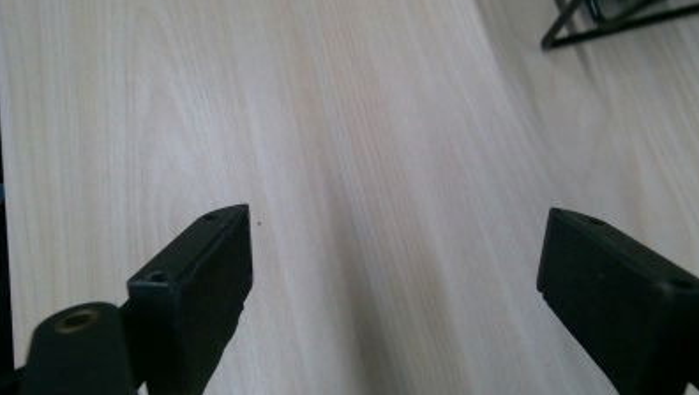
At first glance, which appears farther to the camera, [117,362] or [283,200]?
[283,200]

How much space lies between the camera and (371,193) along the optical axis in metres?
0.159

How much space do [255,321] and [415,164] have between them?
0.296 feet

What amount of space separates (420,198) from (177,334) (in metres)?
0.112

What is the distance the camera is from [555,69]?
0.166 metres

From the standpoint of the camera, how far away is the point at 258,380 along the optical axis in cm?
14.6

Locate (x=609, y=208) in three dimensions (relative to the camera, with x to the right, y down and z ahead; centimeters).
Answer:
(10.6, 0.5, 15.3)

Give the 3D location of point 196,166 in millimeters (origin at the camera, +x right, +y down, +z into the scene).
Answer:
(-65, -13, 164)

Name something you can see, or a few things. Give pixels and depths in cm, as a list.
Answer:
- rack (602,16): 16.9 cm

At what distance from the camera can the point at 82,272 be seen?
157mm

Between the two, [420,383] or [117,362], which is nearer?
[117,362]

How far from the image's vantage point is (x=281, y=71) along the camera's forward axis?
6.77 inches

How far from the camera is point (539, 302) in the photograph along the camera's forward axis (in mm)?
147

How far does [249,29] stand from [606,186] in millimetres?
170

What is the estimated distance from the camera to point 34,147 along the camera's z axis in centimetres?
16.9

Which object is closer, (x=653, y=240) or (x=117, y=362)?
(x=117, y=362)

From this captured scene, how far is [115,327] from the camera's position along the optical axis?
0.197 ft

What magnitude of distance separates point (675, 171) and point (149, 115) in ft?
0.737
